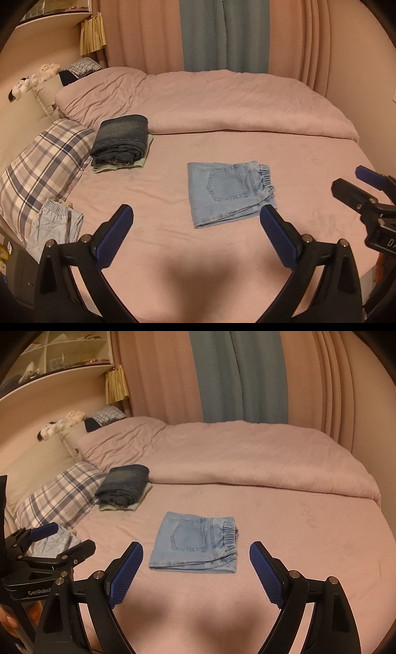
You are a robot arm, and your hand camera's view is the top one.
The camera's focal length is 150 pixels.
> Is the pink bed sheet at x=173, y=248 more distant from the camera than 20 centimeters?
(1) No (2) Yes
(2) Yes
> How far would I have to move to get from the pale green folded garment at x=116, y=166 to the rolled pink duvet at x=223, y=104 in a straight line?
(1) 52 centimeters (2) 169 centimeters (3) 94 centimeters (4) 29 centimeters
(1) 52 centimeters
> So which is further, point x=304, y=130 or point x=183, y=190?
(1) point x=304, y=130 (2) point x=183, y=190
(1) point x=304, y=130
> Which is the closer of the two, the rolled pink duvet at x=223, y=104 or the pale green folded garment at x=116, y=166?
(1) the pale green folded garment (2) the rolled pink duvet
(1) the pale green folded garment
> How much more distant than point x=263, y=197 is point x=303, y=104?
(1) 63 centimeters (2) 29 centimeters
(2) 29 centimeters
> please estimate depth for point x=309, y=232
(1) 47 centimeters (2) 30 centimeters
(2) 30 centimeters
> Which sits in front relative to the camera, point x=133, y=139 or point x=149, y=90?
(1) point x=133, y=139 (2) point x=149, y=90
(1) point x=133, y=139
